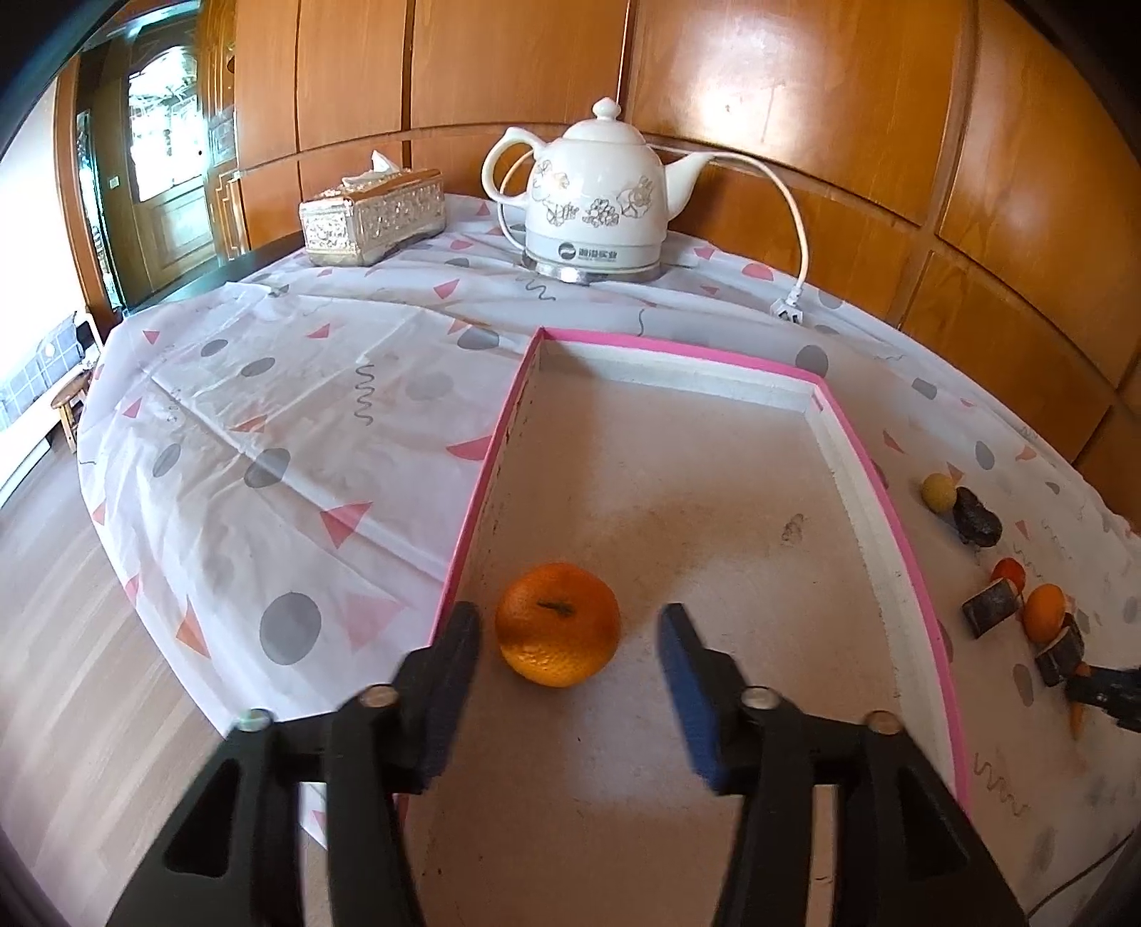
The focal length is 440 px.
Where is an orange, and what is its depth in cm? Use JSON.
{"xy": [557, 624], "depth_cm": 11.9}
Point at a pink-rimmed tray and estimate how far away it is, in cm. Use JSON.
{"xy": [883, 513], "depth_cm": 17.0}
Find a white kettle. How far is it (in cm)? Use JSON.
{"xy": [595, 200], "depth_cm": 33.1}
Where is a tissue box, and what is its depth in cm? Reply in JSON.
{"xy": [370, 214], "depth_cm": 39.0}
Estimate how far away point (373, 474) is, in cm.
20.1
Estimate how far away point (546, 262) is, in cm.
39.4
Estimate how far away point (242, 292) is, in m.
0.386
